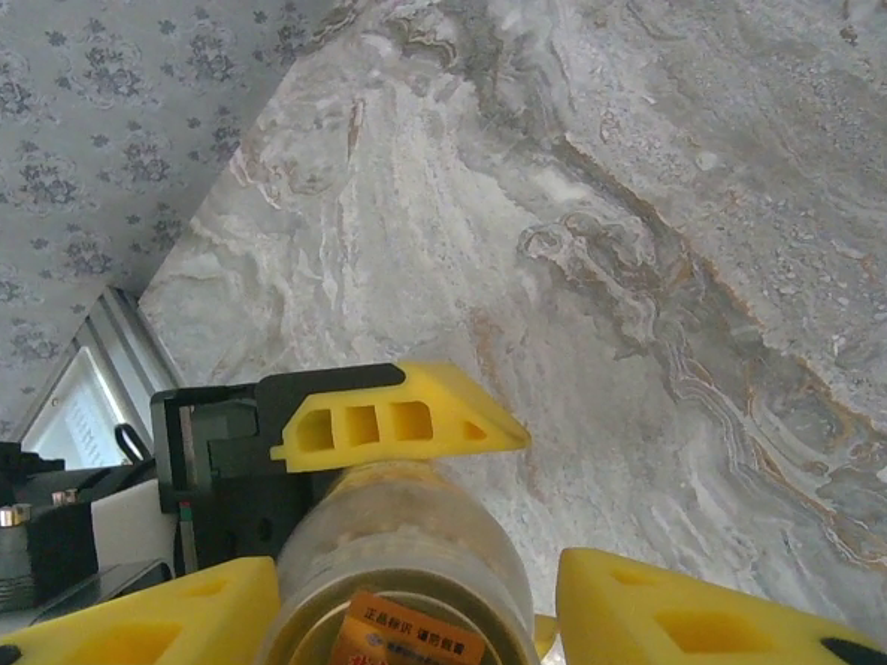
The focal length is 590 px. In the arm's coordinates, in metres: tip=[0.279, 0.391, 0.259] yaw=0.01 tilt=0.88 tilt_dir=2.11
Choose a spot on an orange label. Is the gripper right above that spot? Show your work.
Orange label: at (400, 664)
Spot straight below the gripper: (417, 580)
Gap right in the image ≈ 0.004 m
Gap up in the image ≈ -0.010 m
Image right, in the arm's axes = (cos(yaw), sin(yaw)) = (cos(0.01), sin(0.01)) = (1.000, 0.010)
Image up, in the arm's axes = (-sin(yaw), cos(yaw)) = (-0.010, 1.000)
Move = gap right · image right + gap up · image up = 0.004 · (1.000, 0.010) + (-0.010) · (-0.010, 1.000) = (0.004, -0.010) m
Target = tip + move = (0.279, 0.391) + (0.004, -0.010) = (0.283, 0.381) m
Length of the move = √(0.004² + (-0.010)²) = 0.011 m
Lined up (within 0.02 m)? 0.011 < 0.02, so yes
